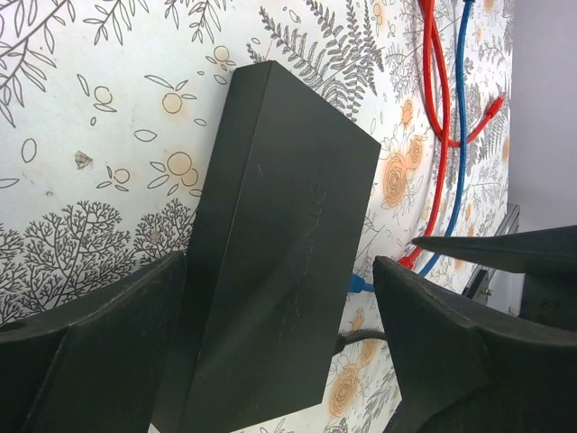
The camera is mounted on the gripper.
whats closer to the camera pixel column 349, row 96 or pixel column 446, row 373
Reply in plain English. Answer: Looks like pixel column 446, row 373.
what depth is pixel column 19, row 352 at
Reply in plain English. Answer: Approximately 0.056 m.
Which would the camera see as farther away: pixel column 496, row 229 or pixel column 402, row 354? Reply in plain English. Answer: pixel column 496, row 229
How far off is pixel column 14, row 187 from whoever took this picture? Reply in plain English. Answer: Looks like 0.108 m.
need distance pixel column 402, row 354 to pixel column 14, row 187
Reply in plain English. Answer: Estimated: 0.133 m.
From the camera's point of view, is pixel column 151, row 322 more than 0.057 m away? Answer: Yes.
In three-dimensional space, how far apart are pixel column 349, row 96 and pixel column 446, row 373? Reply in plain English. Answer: They're about 0.184 m apart.
